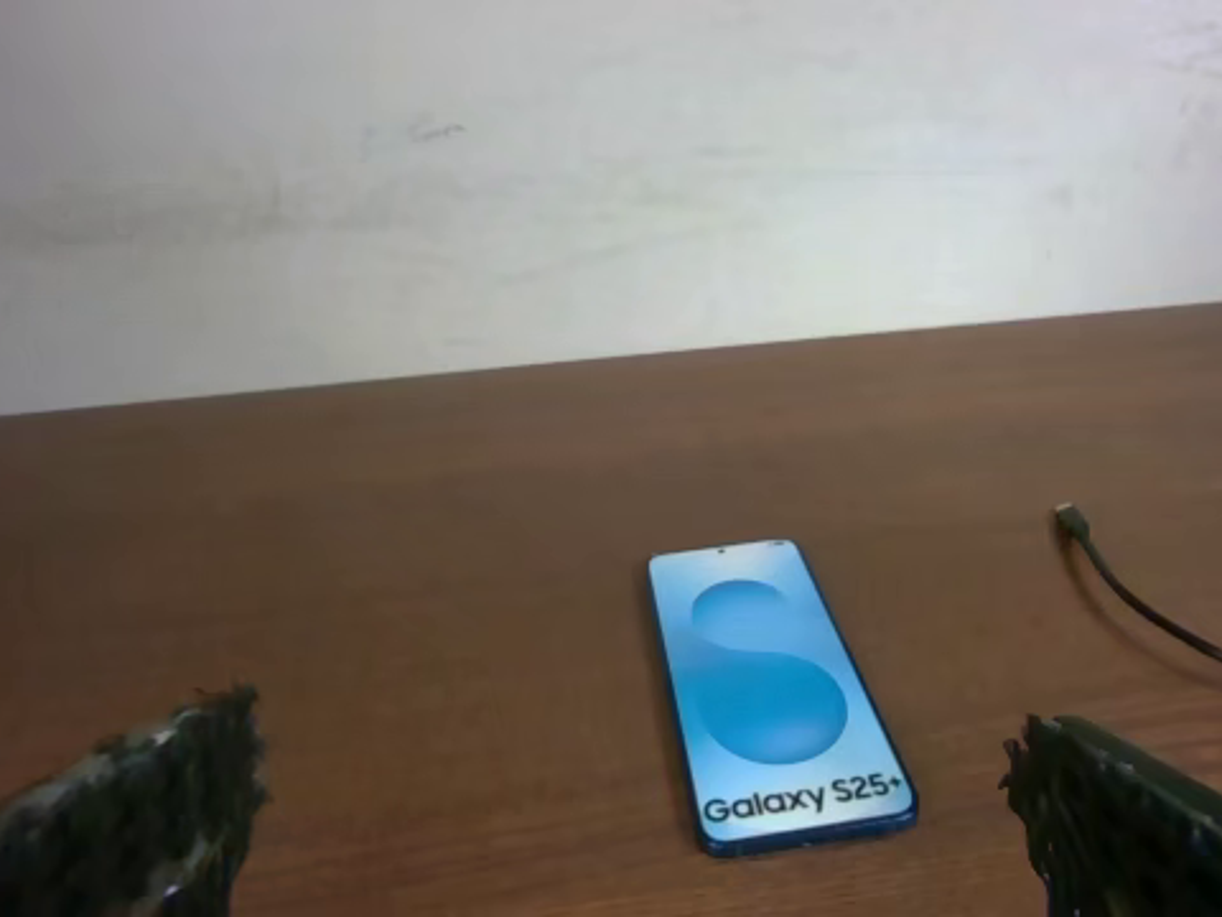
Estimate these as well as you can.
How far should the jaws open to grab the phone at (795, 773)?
approximately 7.6 centimeters
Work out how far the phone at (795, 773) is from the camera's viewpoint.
approximately 29.5 centimeters
